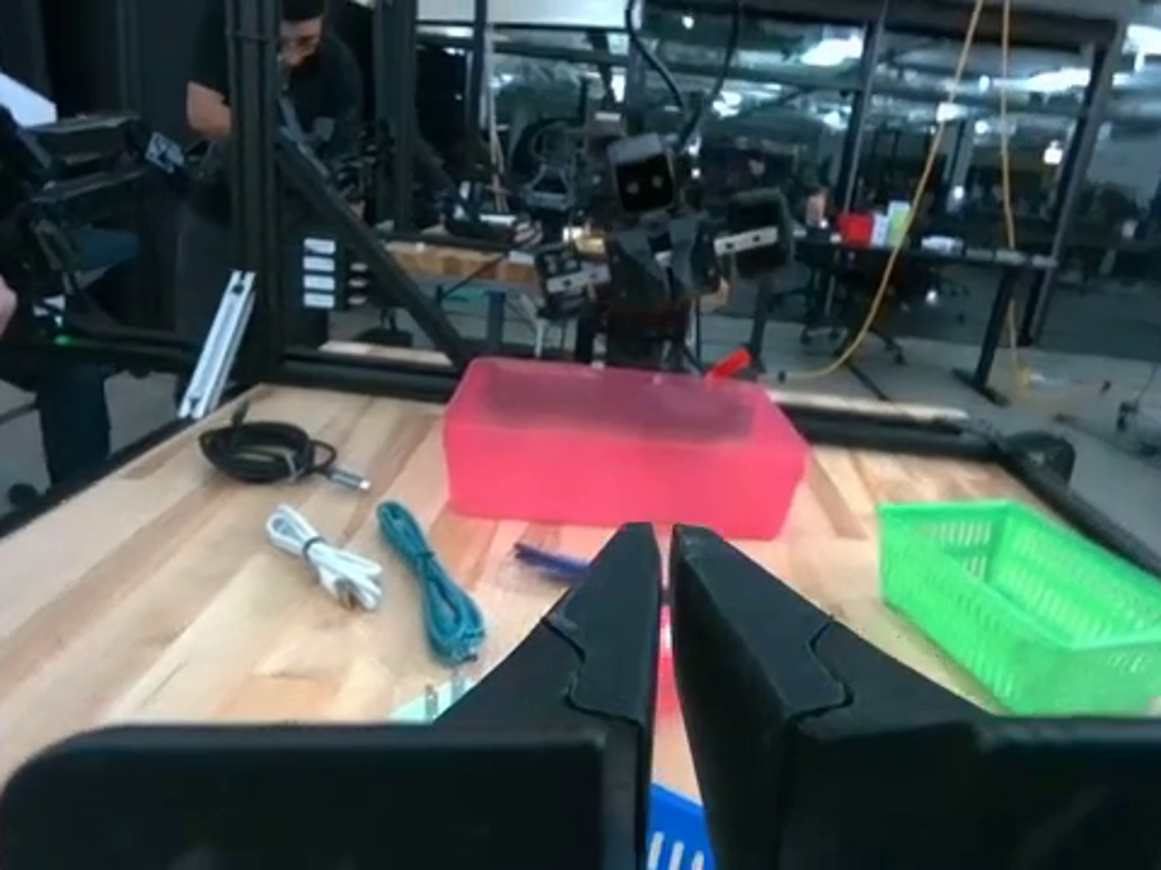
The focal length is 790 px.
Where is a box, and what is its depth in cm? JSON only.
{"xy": [584, 445], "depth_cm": 52.8}
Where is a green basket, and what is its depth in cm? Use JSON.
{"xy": [1055, 663], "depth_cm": 38.3}
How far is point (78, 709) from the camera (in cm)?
33.8
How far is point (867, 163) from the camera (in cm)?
429.0
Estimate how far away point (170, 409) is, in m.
0.679
